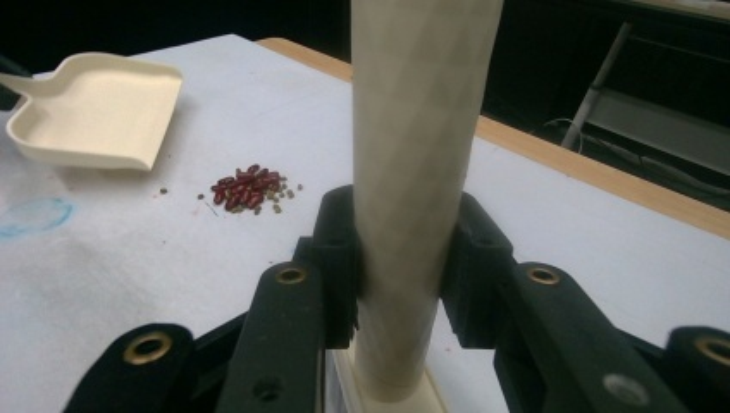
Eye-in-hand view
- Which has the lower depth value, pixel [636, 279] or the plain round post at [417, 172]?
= plain round post at [417, 172]
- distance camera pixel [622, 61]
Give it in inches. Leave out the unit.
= 54
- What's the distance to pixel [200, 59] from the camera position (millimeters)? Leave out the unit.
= 555
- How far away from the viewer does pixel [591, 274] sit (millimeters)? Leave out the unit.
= 290
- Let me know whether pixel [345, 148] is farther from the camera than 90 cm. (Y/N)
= N
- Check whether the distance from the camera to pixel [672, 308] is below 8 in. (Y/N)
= N
